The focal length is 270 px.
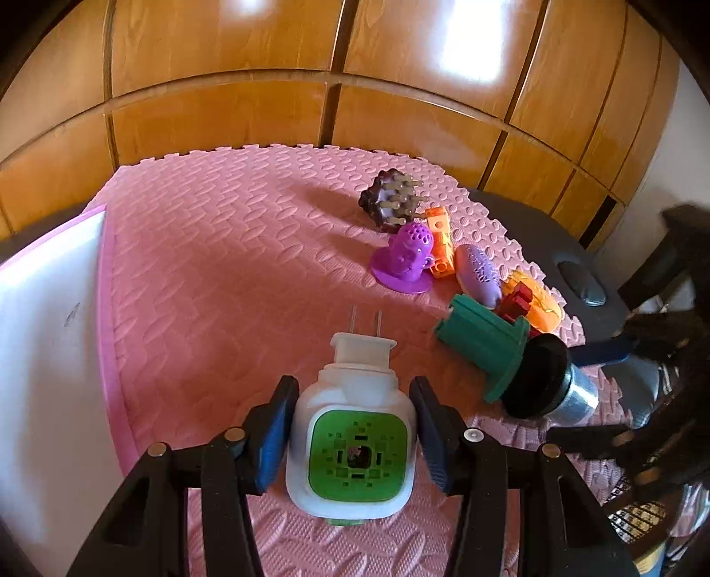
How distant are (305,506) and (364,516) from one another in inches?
0.90

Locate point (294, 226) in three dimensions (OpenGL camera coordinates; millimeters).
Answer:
(-54, 77, -239)

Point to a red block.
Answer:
(517, 304)

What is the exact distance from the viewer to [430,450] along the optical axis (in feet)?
0.28

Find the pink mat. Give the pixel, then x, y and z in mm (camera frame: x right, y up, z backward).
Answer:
(222, 266), at (-101, 33, -191)

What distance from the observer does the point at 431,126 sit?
419 mm

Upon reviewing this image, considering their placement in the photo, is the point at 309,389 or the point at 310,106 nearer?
the point at 309,389

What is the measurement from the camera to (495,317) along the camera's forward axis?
16.1 cm

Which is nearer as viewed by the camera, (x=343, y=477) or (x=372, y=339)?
(x=343, y=477)

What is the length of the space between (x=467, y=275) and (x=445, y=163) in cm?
41.4

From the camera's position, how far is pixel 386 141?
431 mm

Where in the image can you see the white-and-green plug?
(361, 368)

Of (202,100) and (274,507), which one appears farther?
(202,100)

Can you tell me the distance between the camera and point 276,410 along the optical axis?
0.288 feet

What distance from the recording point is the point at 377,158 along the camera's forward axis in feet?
1.33

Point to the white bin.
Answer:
(108, 333)

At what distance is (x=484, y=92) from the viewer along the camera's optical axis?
0.37 m

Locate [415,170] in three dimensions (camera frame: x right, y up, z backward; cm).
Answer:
(10.4, 23.2, -40.6)

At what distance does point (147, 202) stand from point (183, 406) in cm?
25.1

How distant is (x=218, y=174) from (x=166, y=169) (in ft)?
0.33

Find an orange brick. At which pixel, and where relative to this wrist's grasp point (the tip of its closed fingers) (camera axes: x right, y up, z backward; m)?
(441, 246), offset (0.076, 0.089, -0.090)

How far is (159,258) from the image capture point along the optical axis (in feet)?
0.60

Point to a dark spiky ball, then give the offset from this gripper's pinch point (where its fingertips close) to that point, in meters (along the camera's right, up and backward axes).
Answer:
[390,204], offset (0.034, 0.130, -0.103)
